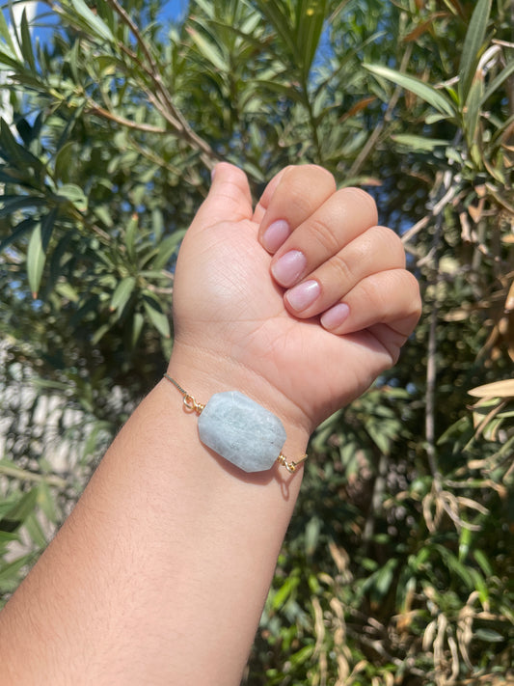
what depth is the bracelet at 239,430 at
23.8 cm, roughly.

